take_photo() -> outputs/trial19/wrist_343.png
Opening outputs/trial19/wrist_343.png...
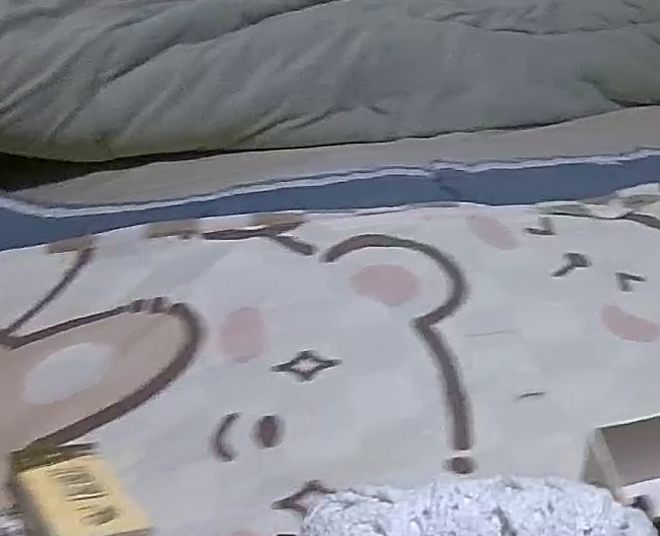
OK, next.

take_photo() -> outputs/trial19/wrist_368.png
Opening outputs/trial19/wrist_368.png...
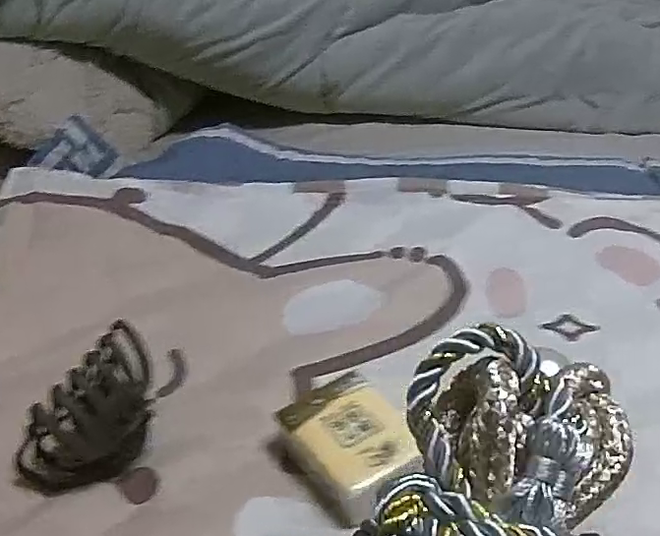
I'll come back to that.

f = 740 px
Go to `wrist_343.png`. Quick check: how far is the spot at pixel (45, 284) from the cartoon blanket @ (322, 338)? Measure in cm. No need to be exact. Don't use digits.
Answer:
twenty-one centimetres
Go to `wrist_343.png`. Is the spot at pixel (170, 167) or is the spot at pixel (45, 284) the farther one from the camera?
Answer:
the spot at pixel (170, 167)
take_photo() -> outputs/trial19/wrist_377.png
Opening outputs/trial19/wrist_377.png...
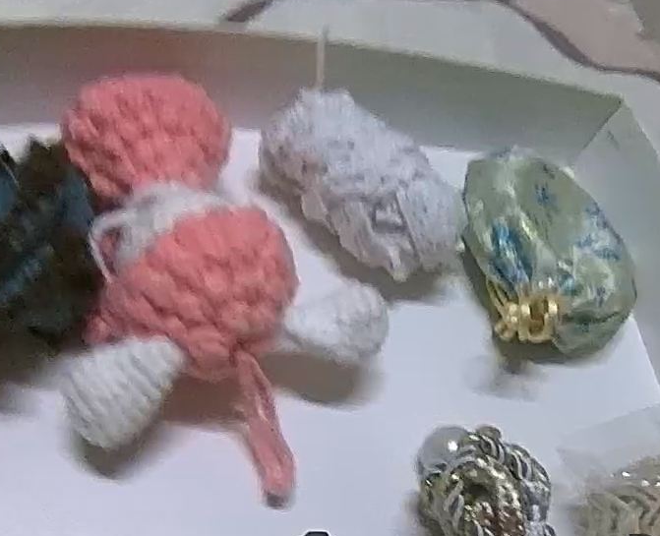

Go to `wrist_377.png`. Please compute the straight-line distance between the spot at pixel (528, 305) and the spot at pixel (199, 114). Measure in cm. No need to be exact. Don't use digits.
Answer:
thirteen centimetres
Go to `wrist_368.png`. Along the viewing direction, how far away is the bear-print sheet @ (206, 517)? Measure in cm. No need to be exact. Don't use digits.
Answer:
thirty-five centimetres
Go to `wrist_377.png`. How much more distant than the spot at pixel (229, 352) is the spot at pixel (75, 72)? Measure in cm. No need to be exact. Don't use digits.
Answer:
five centimetres
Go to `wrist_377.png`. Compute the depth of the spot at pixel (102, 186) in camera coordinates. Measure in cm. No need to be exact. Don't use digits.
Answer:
twenty-two centimetres
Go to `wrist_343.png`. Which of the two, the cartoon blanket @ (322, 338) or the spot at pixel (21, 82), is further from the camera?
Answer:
the spot at pixel (21, 82)
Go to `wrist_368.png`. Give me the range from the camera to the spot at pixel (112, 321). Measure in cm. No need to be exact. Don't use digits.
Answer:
forty-seven centimetres
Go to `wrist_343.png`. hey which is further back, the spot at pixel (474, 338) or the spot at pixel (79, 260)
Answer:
the spot at pixel (79, 260)
